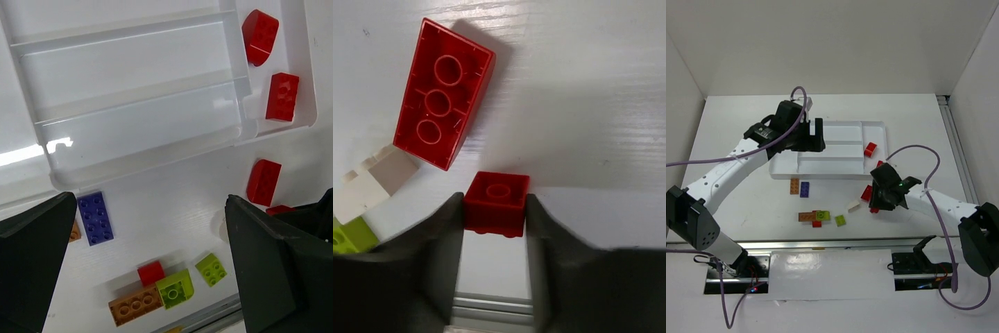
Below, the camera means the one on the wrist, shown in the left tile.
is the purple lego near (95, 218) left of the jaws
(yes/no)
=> yes
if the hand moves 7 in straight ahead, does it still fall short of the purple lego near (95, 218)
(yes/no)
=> no
